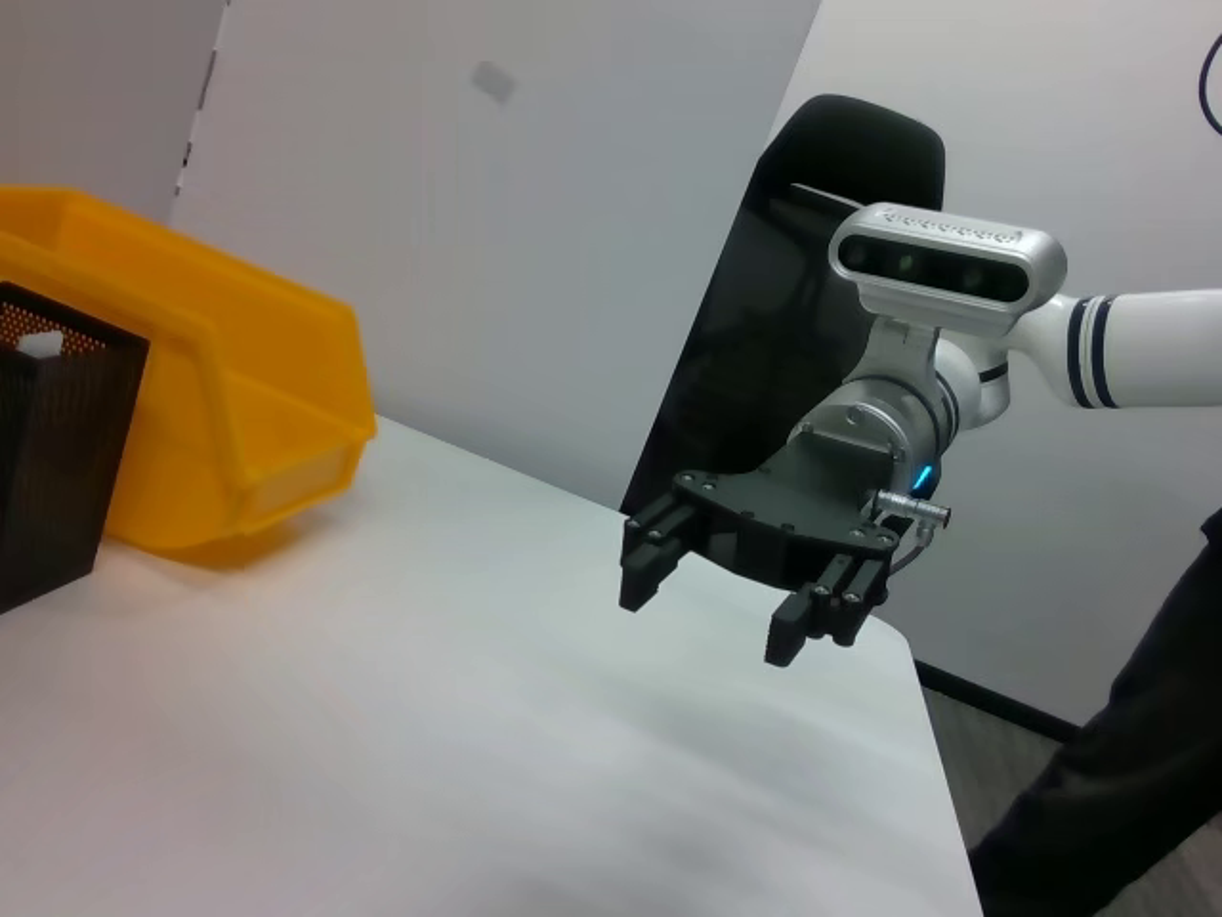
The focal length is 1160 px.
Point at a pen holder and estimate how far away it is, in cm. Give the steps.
Location: (48, 461)
Edges: (74, 310), (74, 579)
Span in the image = 579 − 310 = 269 px
True span ≈ 11.4 cm
Depth = focal length × true span ÷ span in the image = 1160 × 11.4 ÷ 269 = 49.2 cm
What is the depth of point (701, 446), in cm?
239.2
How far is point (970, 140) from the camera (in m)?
2.525
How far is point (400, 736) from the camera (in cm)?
48.1
